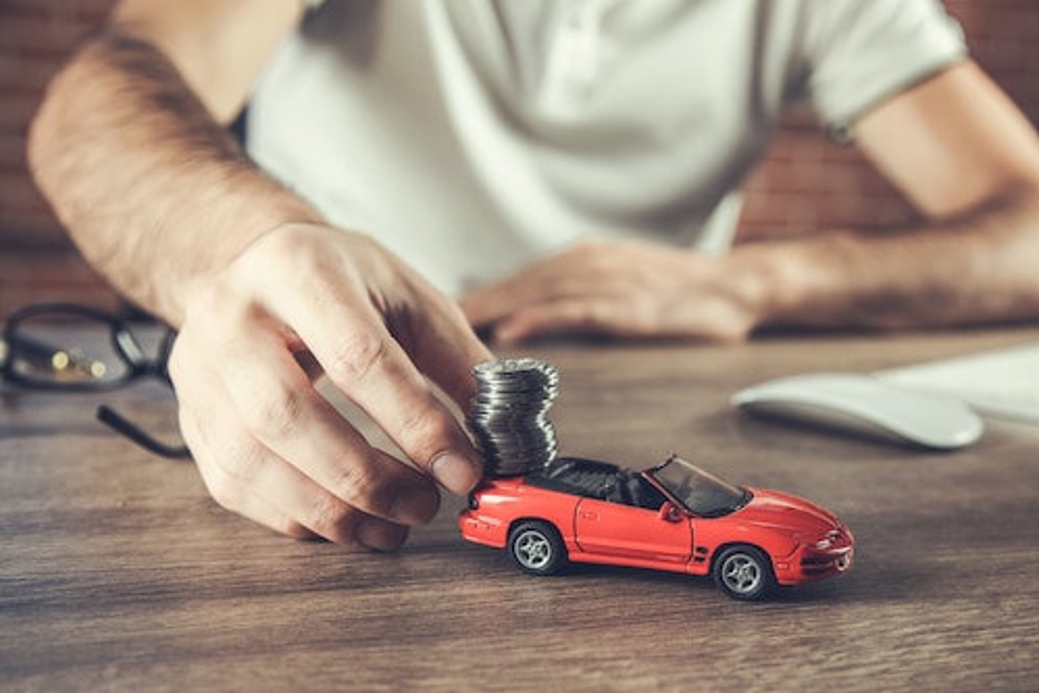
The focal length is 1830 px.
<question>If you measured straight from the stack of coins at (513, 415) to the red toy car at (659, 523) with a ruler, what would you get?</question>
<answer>5.2 cm</answer>
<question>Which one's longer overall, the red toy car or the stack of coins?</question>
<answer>the red toy car</answer>
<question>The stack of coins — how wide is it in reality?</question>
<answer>2.2 cm</answer>
